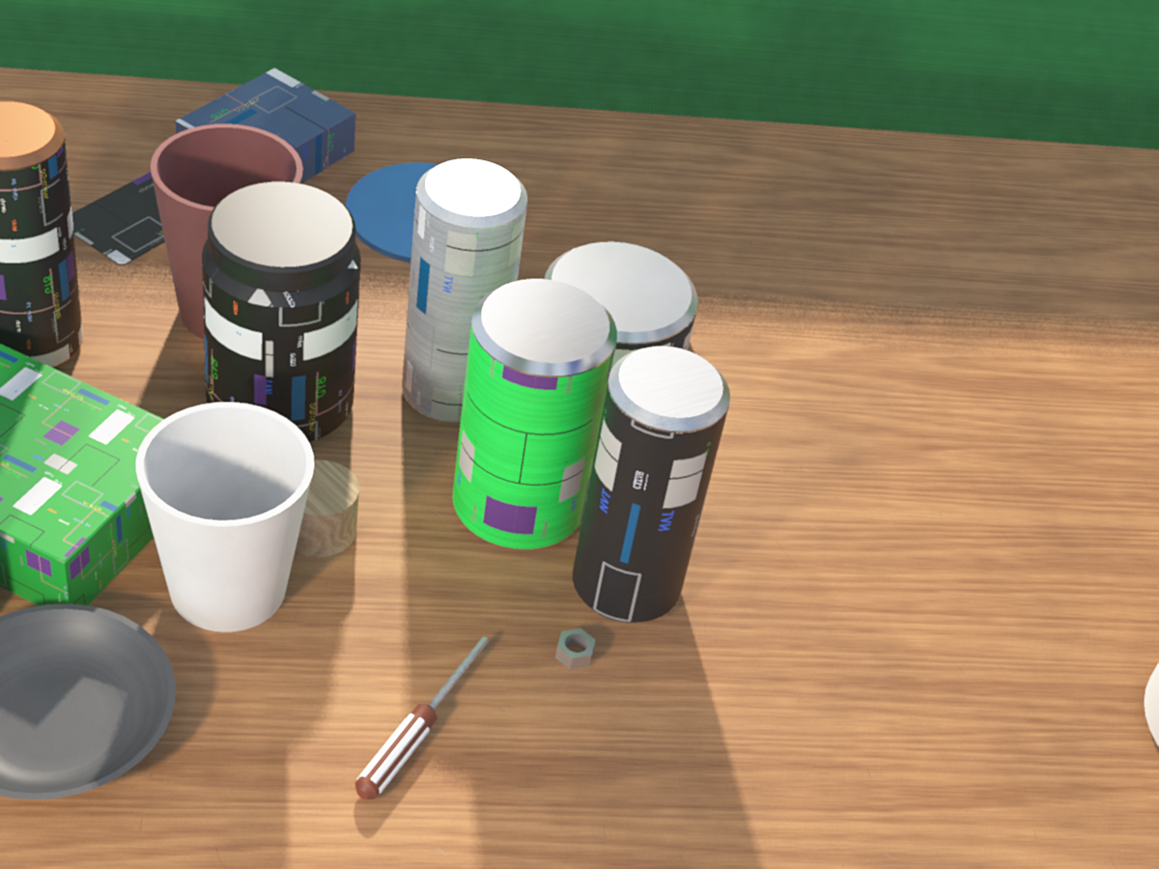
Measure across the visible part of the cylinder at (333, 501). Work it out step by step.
Real size ~ 4.4 cm
Edge pixels: (322, 556), (341, 466)
Size in pixels = sqrt((341 - 322)**2 + (556 - 466)**2) = 92 px
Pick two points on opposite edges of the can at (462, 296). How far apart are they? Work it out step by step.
Real size ~ 13.9 cm
Edge pixels: (451, 422), (475, 160)
Size in pixels = sqrt((475 - 451)**2 + (422 - 160)**2) = 263 px
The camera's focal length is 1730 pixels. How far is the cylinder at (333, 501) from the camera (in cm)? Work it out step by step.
Depth = focal length * real size / size in pixels = 1730 * 4.4 / 92 = 82.7 cm
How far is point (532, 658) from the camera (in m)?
0.796
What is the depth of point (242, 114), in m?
1.023
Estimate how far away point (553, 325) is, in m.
0.777
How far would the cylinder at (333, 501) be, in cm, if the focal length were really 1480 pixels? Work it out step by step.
Depth = focal length * real size / size in pixels = 1480 * 4.4 / 92 = 70.8 cm
